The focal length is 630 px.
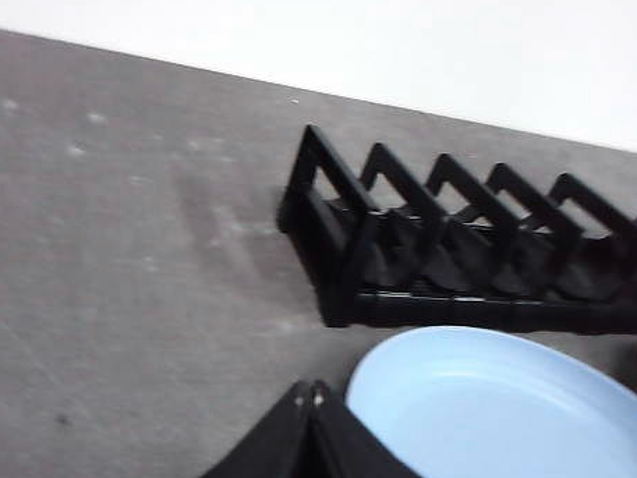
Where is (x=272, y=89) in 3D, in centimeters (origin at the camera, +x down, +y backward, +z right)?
(-16.8, -72.6, -5.2)

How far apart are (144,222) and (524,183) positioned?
263 millimetres

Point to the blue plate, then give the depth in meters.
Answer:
[522,427], 0.331 meters

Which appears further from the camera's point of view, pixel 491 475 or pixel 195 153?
pixel 195 153

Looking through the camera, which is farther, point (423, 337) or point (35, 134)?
point (35, 134)

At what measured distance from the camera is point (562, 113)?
909 mm

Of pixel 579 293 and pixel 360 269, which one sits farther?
pixel 579 293

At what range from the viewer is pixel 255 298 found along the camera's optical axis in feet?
1.199

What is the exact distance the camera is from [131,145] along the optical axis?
494 mm

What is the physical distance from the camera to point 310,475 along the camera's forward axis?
4.41 inches

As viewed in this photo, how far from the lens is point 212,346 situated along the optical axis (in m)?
0.318

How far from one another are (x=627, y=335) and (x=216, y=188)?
0.321 metres

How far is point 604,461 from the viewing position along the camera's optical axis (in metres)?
0.325

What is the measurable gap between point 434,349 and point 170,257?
6.39 inches

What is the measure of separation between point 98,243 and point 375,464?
0.308m

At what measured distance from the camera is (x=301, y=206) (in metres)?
0.432

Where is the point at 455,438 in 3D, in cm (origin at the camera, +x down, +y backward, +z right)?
(9.8, -30.9, 6.7)

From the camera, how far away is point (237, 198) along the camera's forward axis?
469mm
